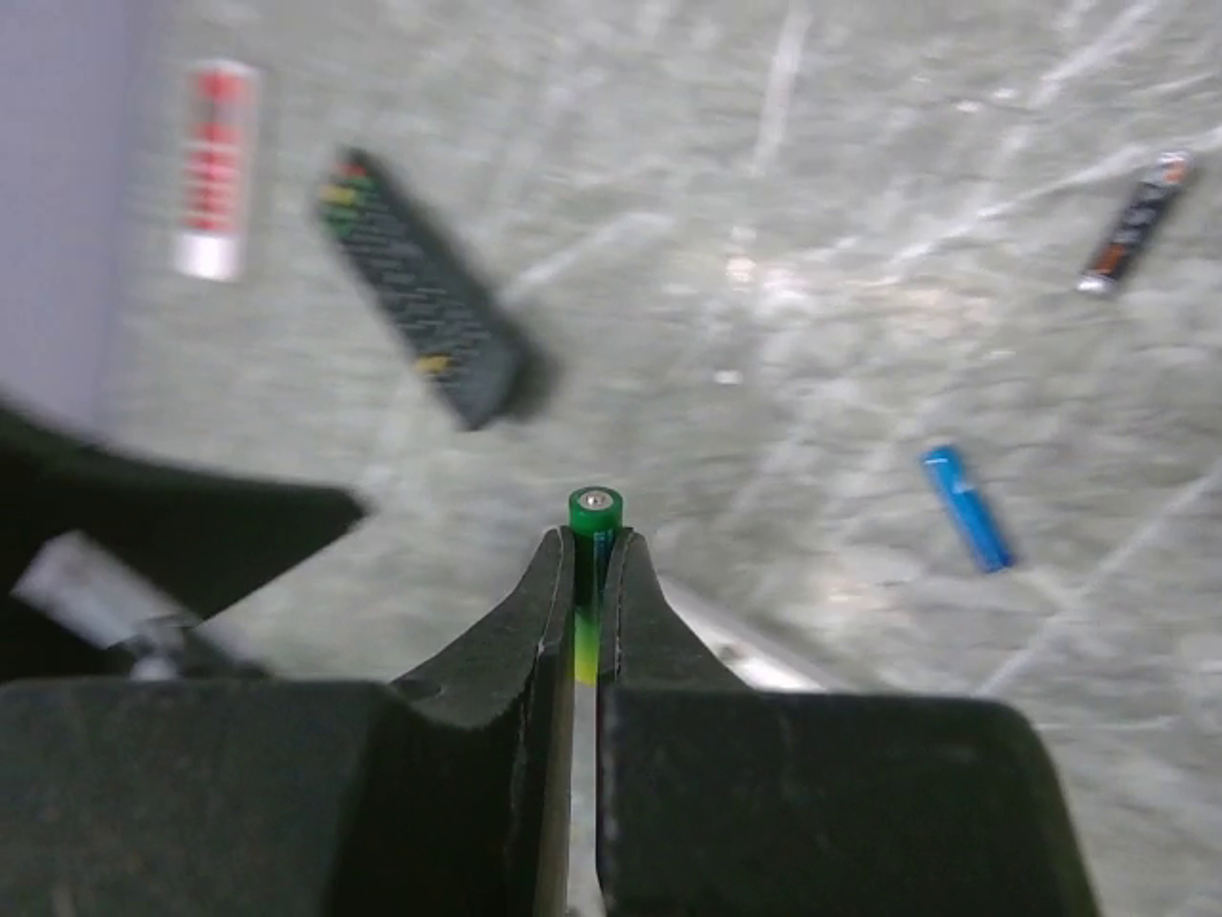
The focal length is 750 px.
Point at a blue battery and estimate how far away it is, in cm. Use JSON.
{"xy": [965, 505], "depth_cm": 23.9}
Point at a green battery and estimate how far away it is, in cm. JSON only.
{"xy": [596, 507], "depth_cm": 13.6}
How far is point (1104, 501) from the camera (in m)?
0.226
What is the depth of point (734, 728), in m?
0.032
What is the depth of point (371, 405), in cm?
41.6
